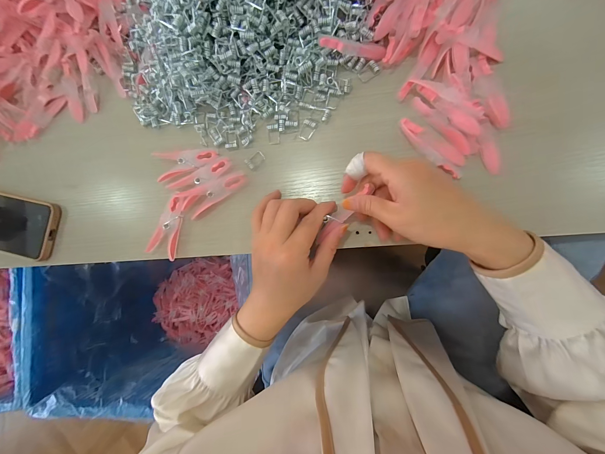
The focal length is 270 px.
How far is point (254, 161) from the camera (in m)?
0.308
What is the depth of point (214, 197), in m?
0.305
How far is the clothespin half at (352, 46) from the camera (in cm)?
28.6
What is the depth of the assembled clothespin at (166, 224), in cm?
31.5
